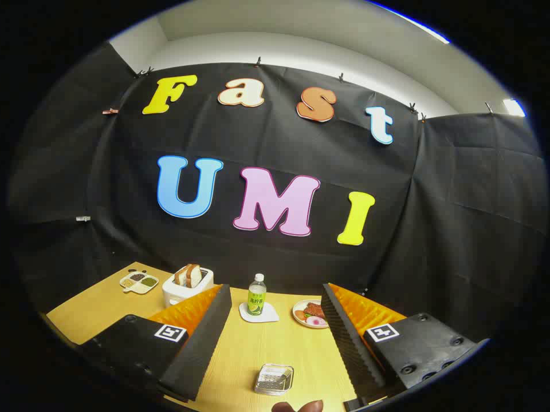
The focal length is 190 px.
For this image, determine the depth of the spot at pixel (154,223). In cm, please.
=> 81.6
Estimate the true distance between the spot at pixel (154,223) and the spot at pixel (188,226). In cm, please.
=> 20.4
Estimate the camera's range to the spot at pixel (188,226). In cm, please.
=> 83.0
quick q: the spot at pixel (287,199) under 50 centimetres from the cam? True or false?
=> false
How far is the spot at pixel (395,100) from where the picture was taken (cm)?
=> 83.7
